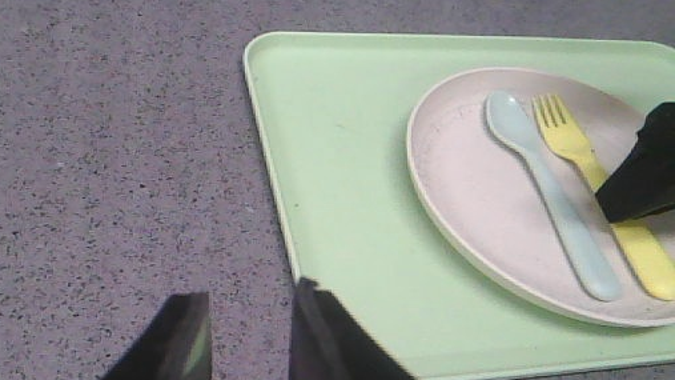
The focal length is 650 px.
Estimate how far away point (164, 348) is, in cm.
9.5
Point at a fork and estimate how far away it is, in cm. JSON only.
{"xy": [653, 266], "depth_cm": 37.5}
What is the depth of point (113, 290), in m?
0.329
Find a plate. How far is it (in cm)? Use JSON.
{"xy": [478, 192], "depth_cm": 40.7}
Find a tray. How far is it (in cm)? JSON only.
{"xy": [336, 98], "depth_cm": 44.8}
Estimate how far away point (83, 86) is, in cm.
42.0
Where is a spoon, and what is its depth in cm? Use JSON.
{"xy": [507, 122], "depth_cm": 43.9}
